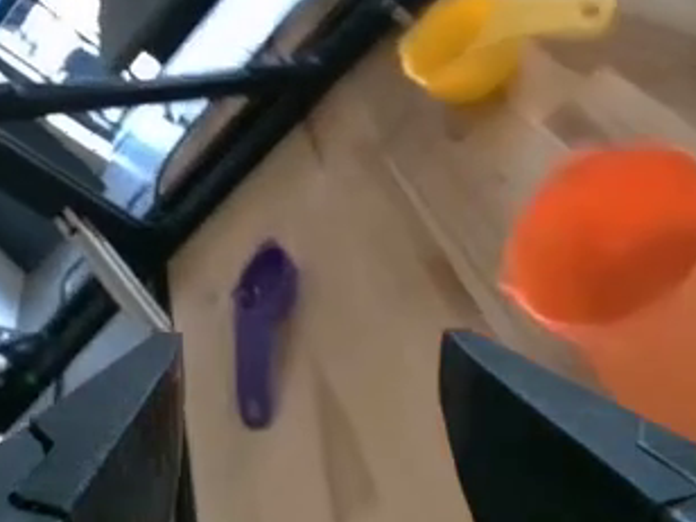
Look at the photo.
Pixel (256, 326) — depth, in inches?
19.5 inches, roughly.

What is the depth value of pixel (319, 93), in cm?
The camera is 63.3 centimeters from pixel (319, 93).

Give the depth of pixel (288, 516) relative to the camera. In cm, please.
Looks like 41.6 centimeters.

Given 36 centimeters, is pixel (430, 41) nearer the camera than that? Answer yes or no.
no

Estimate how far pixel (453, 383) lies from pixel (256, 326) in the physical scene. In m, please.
Close to 0.400 meters.

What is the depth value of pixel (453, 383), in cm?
Roughly 10.4 centimeters.

